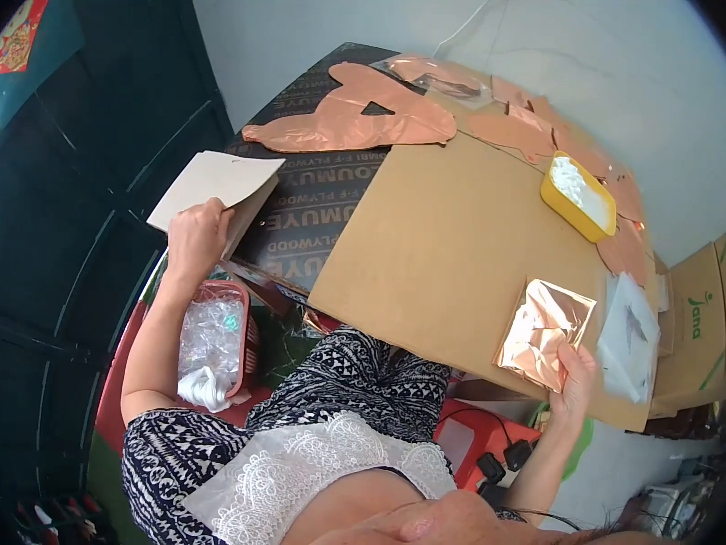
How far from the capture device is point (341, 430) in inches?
10.58

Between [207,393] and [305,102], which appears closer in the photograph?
[305,102]

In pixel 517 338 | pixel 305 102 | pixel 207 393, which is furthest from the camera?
pixel 207 393

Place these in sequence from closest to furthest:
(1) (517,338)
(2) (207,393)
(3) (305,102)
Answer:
(1) (517,338) → (3) (305,102) → (2) (207,393)

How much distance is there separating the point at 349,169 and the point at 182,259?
0.31 meters

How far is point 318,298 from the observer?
1.224 feet

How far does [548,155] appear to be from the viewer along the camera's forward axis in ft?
1.66

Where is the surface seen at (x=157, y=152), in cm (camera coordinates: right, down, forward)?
(-95.8, -56.3, 94.6)

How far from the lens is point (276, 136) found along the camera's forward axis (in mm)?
479

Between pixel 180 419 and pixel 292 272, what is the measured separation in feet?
0.82

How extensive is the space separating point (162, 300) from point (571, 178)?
69.6cm

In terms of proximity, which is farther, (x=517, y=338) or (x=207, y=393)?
(x=207, y=393)

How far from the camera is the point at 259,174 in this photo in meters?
0.38

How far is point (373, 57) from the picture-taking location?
63.2 centimetres

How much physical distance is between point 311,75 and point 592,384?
2.816 ft

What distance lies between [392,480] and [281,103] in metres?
0.70

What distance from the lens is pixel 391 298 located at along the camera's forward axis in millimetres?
375

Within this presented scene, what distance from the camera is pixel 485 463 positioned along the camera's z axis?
1.866ft

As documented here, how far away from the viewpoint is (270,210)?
1.394 feet

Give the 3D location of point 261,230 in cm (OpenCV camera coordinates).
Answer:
(-15.9, -6.5, 41.2)

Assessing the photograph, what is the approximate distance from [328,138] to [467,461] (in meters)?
0.88

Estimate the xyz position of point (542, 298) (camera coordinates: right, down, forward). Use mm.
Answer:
(252, 37, 330)
